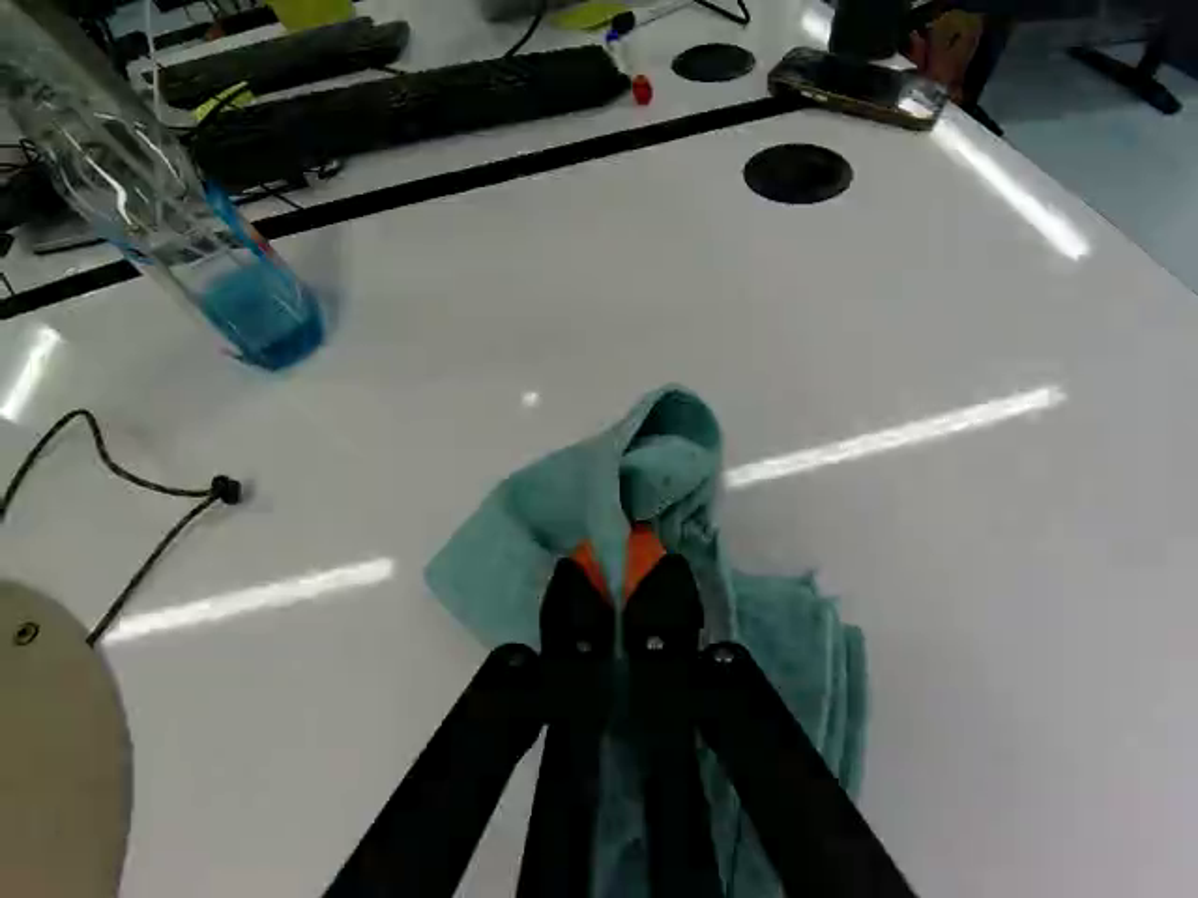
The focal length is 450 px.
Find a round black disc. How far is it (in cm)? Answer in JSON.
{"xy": [788, 173], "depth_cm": 38.3}
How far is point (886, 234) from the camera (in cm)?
33.7
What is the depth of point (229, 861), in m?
0.180
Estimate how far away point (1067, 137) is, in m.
1.695
